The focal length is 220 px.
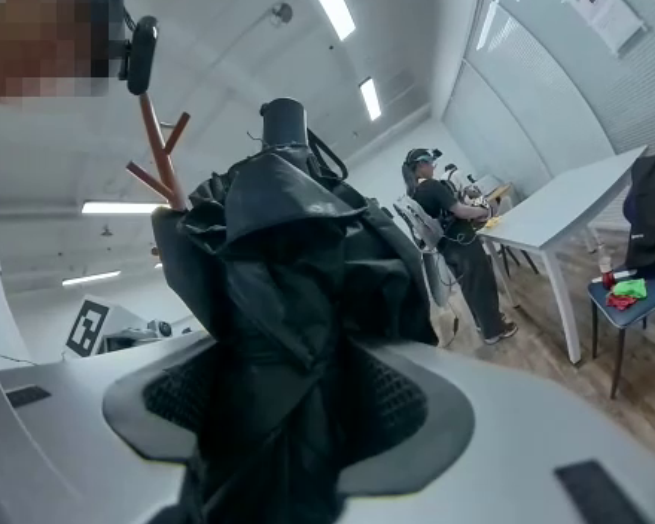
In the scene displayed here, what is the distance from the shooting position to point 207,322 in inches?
3.65

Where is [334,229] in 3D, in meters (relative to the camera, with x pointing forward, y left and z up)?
(0.101, -0.003, 0.014)

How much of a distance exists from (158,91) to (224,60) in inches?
39.41

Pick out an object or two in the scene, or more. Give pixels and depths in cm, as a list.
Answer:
- folded black umbrella (282, 268): 9.6 cm

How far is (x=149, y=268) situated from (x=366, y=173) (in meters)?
6.30

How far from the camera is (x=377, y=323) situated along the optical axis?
0.11m

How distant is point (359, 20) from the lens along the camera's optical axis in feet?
7.16

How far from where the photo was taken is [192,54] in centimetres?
165.6

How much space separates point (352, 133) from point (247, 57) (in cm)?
329.7

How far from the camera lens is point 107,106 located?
4.648 feet

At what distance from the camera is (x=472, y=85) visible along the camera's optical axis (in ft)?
8.06

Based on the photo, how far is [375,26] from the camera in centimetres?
238.0

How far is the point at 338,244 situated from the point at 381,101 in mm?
5950

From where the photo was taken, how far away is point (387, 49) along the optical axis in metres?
3.01

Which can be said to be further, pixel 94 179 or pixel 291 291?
pixel 94 179

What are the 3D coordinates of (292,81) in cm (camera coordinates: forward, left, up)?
(306.1, 50.0, 311.5)

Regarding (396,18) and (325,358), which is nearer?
(325,358)

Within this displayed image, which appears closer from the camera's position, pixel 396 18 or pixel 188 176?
pixel 396 18
